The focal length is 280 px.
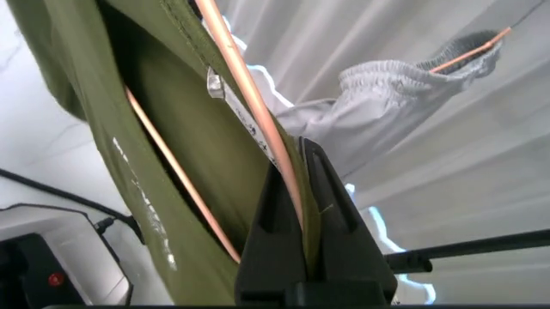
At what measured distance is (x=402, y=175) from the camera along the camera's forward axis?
1199mm

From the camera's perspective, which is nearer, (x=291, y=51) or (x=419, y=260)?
(x=419, y=260)

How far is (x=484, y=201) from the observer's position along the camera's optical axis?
3.300 feet

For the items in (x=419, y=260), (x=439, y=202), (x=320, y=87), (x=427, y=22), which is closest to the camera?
(x=419, y=260)

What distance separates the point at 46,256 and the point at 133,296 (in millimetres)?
340

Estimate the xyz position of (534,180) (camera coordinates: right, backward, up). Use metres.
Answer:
(0.822, -0.865, -0.087)

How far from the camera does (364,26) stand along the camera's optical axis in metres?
1.053

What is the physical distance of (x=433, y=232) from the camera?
1229 millimetres

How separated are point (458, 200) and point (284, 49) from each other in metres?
1.025

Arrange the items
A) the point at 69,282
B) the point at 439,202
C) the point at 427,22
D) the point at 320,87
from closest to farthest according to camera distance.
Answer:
the point at 69,282, the point at 427,22, the point at 439,202, the point at 320,87

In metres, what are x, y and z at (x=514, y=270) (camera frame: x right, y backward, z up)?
(0.893, -1.015, -0.435)

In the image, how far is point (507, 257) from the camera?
1.025 meters

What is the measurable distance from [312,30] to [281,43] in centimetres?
21.7

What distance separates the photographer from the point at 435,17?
87.5 cm

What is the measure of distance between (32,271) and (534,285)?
5.192ft

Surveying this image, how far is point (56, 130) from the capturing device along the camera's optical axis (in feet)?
3.482

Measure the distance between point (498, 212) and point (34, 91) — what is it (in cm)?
180.2

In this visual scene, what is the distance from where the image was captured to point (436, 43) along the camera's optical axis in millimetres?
902

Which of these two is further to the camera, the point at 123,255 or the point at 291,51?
the point at 291,51

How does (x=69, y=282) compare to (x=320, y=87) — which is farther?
(x=320, y=87)

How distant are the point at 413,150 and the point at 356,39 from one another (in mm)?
496

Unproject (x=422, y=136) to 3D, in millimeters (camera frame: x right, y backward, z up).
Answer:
(571, -1060, 62)

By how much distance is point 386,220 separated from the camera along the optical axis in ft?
4.600
